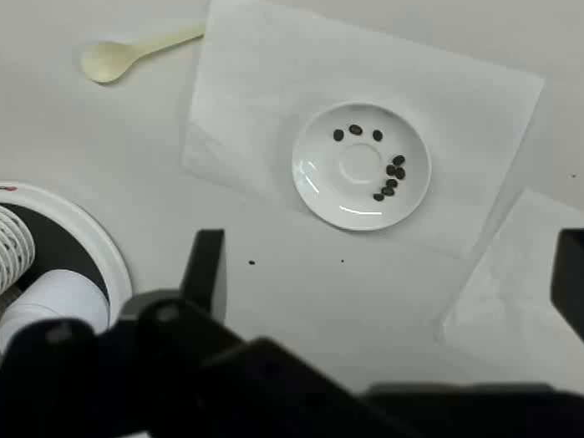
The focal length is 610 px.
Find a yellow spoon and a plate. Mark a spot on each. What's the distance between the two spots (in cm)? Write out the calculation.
Yellow spoon: at (107, 58), depth ≈ 56.1 cm
Plate: at (359, 158), depth ≈ 53.6 cm
Gap across the image ≈ 24.6 cm
Depth gap = 56.1 - 53.6 = 2.5 cm
Straight-line distance = √(gap across the image² + depth gap²) = √(24.6² + 2.5²) = 24.7 cm
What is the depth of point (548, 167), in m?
0.510
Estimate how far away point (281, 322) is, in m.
0.635
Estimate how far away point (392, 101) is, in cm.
51.6
